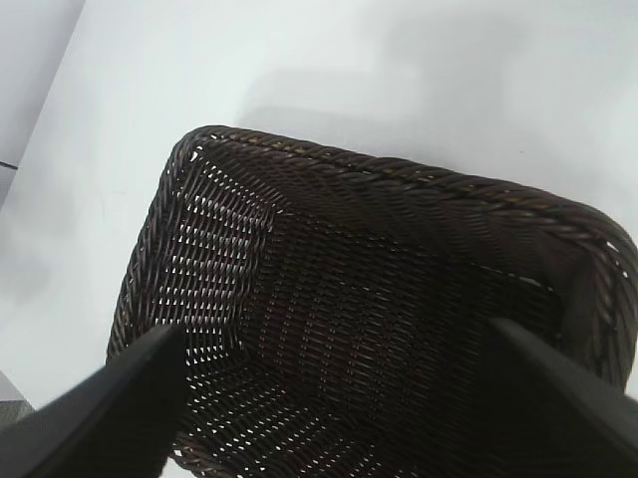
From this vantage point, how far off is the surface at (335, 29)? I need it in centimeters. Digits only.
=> 36.8
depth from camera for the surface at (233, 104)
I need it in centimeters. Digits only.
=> 39.8
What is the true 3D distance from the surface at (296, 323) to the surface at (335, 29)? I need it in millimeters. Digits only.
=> 209
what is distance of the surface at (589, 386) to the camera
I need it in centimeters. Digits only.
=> 8.7
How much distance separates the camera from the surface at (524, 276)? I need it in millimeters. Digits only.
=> 254
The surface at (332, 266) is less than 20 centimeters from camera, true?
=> no
